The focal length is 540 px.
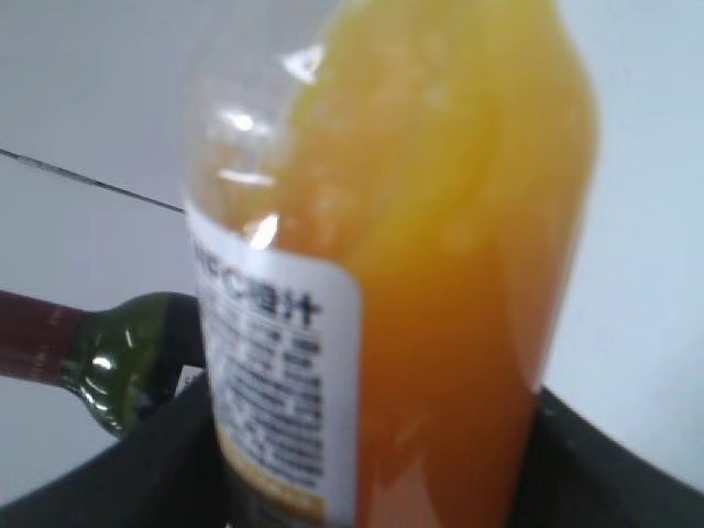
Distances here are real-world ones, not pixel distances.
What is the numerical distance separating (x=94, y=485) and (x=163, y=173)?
1.077ft

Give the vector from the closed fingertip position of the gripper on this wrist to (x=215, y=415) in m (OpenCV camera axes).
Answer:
(-0.026, -0.005, -0.029)

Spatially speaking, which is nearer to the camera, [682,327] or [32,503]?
[32,503]

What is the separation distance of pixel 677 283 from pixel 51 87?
35.9cm

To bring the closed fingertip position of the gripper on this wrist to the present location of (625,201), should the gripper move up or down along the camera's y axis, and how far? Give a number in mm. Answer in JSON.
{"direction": "up", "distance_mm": 50}

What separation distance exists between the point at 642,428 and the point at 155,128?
0.327 metres

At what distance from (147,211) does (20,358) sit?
198mm

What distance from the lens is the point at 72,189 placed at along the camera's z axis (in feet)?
1.178

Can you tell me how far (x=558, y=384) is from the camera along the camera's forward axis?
0.205m

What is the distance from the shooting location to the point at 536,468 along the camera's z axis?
0.282 feet

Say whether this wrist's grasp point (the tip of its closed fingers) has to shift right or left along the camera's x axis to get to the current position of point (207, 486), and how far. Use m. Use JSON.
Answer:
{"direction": "left", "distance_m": 0.027}

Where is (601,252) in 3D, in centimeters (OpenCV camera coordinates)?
(9.5, 0.1, 21.0)

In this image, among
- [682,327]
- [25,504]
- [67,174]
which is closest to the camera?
[25,504]

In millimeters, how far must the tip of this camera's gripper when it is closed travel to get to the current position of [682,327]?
114

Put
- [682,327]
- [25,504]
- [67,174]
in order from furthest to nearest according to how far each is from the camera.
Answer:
1. [67,174]
2. [682,327]
3. [25,504]

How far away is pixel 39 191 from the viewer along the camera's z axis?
35.3 centimetres

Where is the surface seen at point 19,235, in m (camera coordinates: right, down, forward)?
(-0.216, -0.008, 0.350)

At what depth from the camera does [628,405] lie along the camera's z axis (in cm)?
17.9

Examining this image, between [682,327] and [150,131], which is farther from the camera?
[150,131]

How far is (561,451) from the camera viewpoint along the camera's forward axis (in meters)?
0.079

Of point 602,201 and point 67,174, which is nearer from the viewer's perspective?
point 602,201

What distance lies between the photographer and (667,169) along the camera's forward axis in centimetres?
19.7

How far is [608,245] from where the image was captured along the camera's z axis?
0.208 meters

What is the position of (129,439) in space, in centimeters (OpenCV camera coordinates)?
(-3.4, 2.9, 8.3)

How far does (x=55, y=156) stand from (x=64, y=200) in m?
0.029

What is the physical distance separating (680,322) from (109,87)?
1.127 ft

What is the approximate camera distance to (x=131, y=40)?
352 mm
